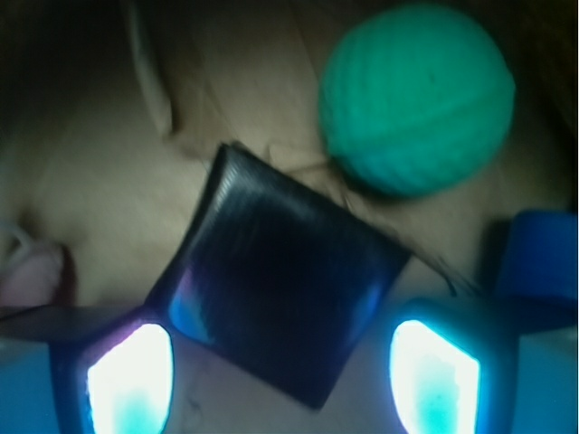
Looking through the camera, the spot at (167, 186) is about eight centimetres away.
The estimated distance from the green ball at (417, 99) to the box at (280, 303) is five centimetres.
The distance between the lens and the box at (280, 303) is six centimetres.
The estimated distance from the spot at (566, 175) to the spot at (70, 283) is sixteen centimetres.
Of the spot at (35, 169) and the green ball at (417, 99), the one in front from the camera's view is the green ball at (417, 99).
